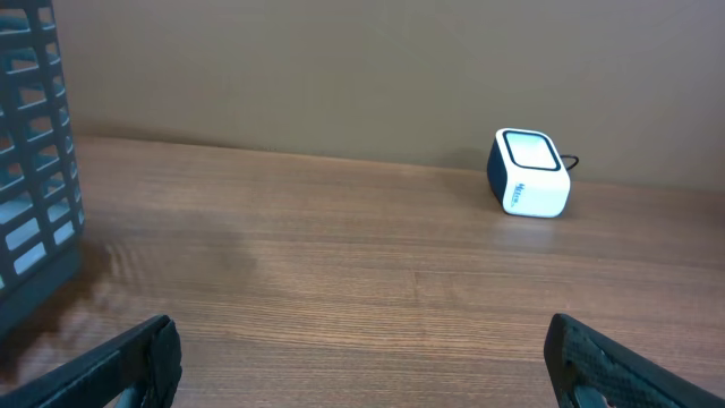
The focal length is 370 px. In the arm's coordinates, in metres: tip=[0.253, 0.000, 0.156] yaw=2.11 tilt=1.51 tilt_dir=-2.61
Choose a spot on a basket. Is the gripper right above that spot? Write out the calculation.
Basket: pixel (41, 210)
Spot straight below the gripper: below the picture
Offset right in the picture ≈ -0.234 m
Offset up in the picture ≈ 0.168 m
Picture right, in the arm's axes = (cos(yaw), sin(yaw)) = (cos(2.11), sin(2.11)) = (-0.513, 0.858)
Picture up, in the arm's axes = (-sin(yaw), cos(yaw)) = (-0.858, -0.513)
Move = offset right * picture right + offset up * picture up = -0.234 * (-0.513, 0.858) + 0.168 * (-0.858, -0.513) = (-0.024, -0.287) m
New position = tip + move = (0.253, 0.000) + (-0.024, -0.287) = (0.229, -0.287) m
Distance to move = sqrt((-0.024)^2 + (-0.287)^2) = 0.288 m
Lined up (within 0.02 m)? 0.288 >= 0.02, so no
